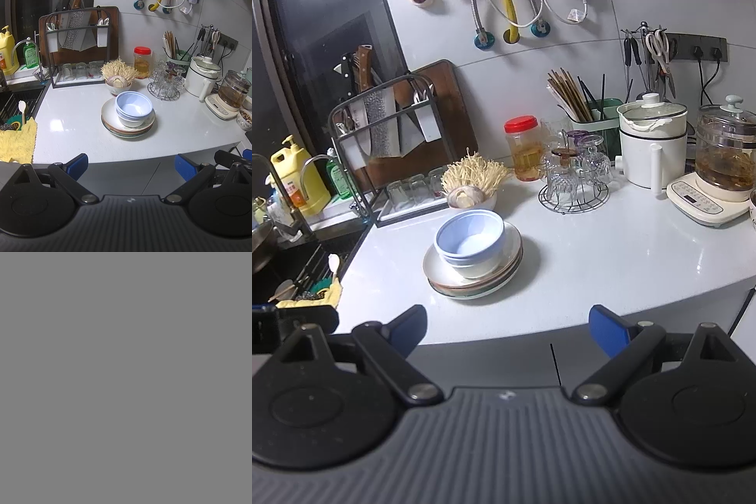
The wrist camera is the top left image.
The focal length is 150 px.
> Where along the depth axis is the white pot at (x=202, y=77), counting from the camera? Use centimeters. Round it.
Maybe 63 cm.
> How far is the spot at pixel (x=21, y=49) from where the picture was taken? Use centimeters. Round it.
69 cm, roughly.
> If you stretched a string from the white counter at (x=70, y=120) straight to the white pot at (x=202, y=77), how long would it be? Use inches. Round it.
roughly 25 in
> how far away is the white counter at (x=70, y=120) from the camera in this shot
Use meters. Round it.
Roughly 0.52 m from the viewpoint.
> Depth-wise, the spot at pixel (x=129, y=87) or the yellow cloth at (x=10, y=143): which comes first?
Looks like the yellow cloth at (x=10, y=143).
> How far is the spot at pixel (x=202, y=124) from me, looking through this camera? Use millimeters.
The spot at pixel (x=202, y=124) sits about 570 mm away.
